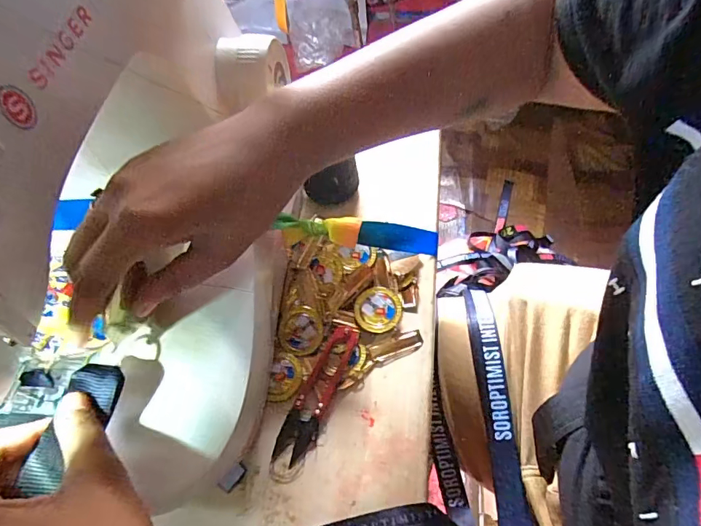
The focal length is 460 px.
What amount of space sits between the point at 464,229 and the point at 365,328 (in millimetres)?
862

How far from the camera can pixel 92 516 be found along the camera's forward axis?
19.0cm

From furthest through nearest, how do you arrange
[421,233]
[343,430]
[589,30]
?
1. [421,233]
2. [343,430]
3. [589,30]

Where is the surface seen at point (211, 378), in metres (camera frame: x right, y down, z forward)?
(-0.083, 0.069, 0.281)

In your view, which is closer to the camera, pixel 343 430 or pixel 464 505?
pixel 343 430

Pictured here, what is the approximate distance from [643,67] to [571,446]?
0.256 m

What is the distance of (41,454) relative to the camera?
0.238 m

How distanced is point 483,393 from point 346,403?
6.98 inches

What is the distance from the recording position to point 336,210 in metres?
0.441

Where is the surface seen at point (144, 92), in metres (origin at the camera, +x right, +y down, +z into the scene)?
(-0.126, -0.104, 0.289)

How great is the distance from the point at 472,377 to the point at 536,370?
6.2cm

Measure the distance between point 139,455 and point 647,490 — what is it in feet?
0.833

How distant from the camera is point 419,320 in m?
0.374

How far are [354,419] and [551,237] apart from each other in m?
0.956

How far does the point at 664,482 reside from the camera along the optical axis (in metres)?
0.199

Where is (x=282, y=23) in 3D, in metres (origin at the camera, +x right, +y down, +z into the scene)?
(-0.171, -0.602, 1.171)

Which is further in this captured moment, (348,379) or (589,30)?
(348,379)

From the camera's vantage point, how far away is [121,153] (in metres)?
0.316

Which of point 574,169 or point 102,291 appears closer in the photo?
point 102,291

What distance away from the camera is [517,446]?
1.388 feet

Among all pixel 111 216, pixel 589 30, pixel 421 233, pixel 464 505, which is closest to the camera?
pixel 111 216

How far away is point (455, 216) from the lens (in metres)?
1.171

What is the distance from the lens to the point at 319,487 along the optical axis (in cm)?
31.3
